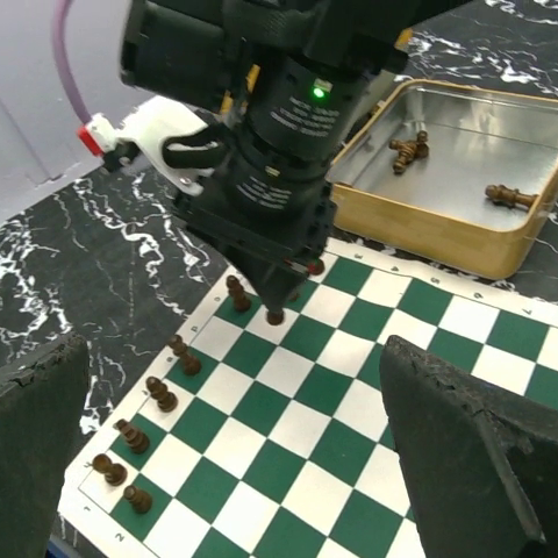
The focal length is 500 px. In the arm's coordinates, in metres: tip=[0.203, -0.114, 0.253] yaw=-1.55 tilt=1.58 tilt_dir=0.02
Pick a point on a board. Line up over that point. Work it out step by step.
Board: at (265, 470)
Going straight down, the gripper lands at: (318, 541)
Gap right in the picture: about -0.034 m
Gap up in the picture: about 0.051 m
Picture right, in the arm's axes = (cos(yaw), sin(yaw)) = (cos(-1.55), sin(-1.55)) = (0.021, -1.000)
Picture up, in the arm's axes = (-sin(yaw), cos(yaw)) = (1.000, 0.021)
Move = gap right * picture right + gap up * picture up = -0.034 * (0.021, -1.000) + 0.051 * (1.000, 0.021) = (0.050, 0.035) m
Goal = tip + move = (0.203, -0.114) + (0.050, 0.035) = (0.253, -0.079) m
Length of the move = sqrt(0.050^2 + 0.035^2) = 0.061 m
Already lined up (within 0.02 m)? 0.061 >= 0.02, so no
